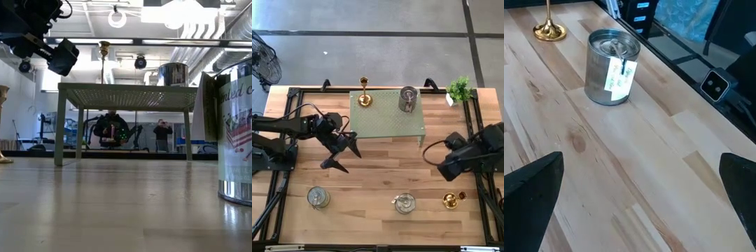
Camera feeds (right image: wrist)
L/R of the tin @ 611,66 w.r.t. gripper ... Left.
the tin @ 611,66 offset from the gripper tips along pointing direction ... 223 mm.
